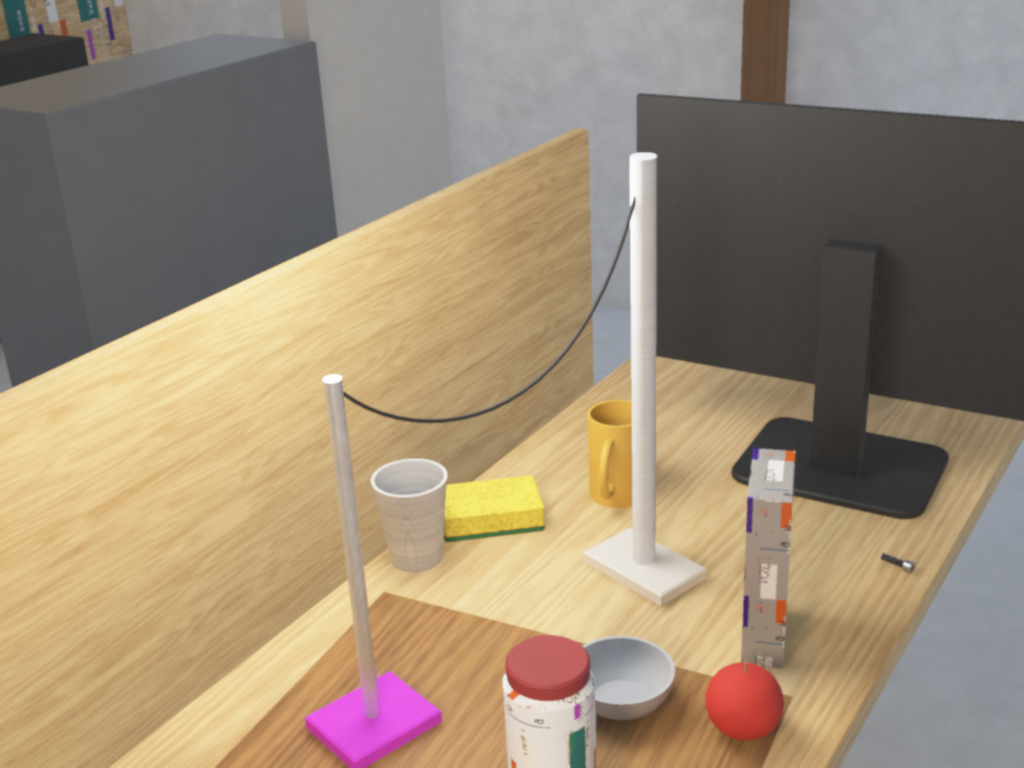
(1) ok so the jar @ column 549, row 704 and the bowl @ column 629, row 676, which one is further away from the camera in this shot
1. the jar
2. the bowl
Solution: 2.
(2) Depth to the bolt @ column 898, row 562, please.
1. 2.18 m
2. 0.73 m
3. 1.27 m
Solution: 3.
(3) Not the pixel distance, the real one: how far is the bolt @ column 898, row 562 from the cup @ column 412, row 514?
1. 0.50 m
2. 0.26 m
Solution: 1.
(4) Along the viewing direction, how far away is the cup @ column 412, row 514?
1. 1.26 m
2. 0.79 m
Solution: 1.
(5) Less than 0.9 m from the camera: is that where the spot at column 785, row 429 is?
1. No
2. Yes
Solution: 1.
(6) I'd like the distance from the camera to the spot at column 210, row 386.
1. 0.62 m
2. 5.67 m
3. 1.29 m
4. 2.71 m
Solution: 3.
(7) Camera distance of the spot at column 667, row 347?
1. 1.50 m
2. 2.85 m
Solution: 1.
